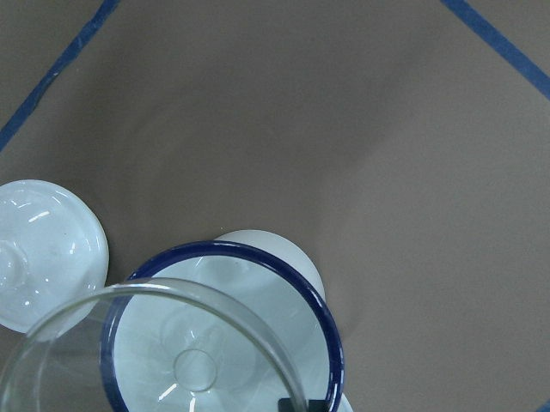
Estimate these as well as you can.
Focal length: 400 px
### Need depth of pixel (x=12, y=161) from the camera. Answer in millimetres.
About 286mm from the camera.

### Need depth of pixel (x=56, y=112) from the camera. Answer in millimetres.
About 280mm from the camera.

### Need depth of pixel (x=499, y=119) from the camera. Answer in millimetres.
About 248mm from the camera.

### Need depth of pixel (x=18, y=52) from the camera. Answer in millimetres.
About 279mm from the camera.

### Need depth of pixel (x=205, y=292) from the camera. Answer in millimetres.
About 184mm from the camera.

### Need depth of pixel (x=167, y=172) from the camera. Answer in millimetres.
About 274mm from the camera.

